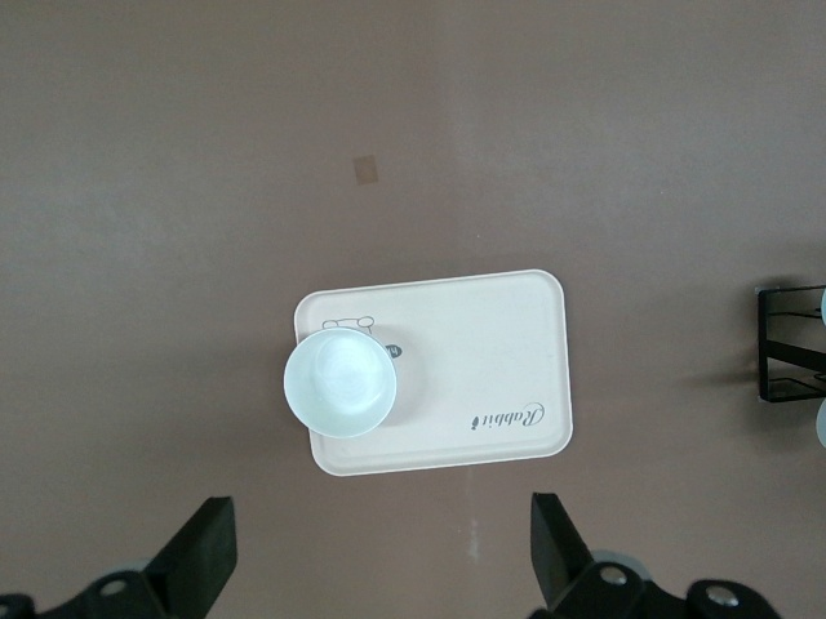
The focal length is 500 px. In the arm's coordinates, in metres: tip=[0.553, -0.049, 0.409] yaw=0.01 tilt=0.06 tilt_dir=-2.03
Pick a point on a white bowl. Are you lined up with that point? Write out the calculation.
White bowl: at (340, 374)
Going straight down, the gripper lands at: (417, 319)
Error right in the image ≈ -0.090 m
Error up in the image ≈ -0.059 m
Image right, in the arm's axes = (cos(yaw), sin(yaw)) = (cos(0.01), sin(0.01)) = (1.000, 0.010)
Image up, in the arm's axes = (-sin(yaw), cos(yaw)) = (-0.010, 1.000)
Move = error right × image right + error up × image up = -0.090 × (1.000, 0.010) + (-0.059) × (-0.010, 1.000) = (-0.089, -0.060) m
Goal = tip + move = (0.553, -0.049) + (-0.089, -0.060) = (0.464, -0.109) m
Length of the move = √((-0.089)² + (-0.060)²) = 0.107 m
Lined up (within 0.02 m)? 0.107 ≥ 0.02, so no
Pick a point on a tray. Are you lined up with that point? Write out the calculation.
Tray: at (478, 344)
Going straight down, the gripper lands at: (417, 319)
Error right in the image ≈ 0.069 m
Error up in the image ≈ -0.031 m
Image right, in the arm's axes = (cos(yaw), sin(yaw)) = (cos(0.01), sin(0.01)) = (1.000, 0.010)
Image up, in the arm's axes = (-sin(yaw), cos(yaw)) = (-0.010, 1.000)
Move = error right × image right + error up × image up = 0.069 × (1.000, 0.010) + (-0.031) × (-0.010, 1.000) = (0.069, -0.030) m
Goal = tip + move = (0.553, -0.049) + (0.069, -0.030) = (0.622, -0.079) m
Length of the move = √(0.069² + (-0.030)²) = 0.075 m
Lined up (within 0.02 m)? 0.075 ≥ 0.02, so no
